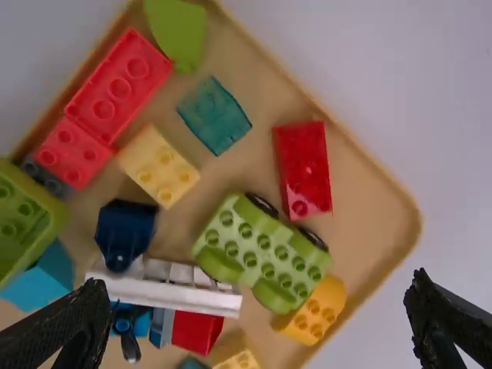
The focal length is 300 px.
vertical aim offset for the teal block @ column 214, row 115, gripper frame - Up by 3.0 cm
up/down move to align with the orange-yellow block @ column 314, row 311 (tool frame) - Down by 11.7 cm
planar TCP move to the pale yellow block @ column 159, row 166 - Left by 5.9 cm, then up by 0.2 cm
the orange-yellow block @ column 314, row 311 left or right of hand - Right
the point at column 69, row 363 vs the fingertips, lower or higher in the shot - Lower
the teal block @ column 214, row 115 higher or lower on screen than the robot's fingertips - Higher
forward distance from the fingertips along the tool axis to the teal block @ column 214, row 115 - 11.9 cm
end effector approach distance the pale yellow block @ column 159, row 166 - 10.5 cm
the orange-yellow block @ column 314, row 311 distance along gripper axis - 9.7 cm
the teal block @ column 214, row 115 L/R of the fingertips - Left
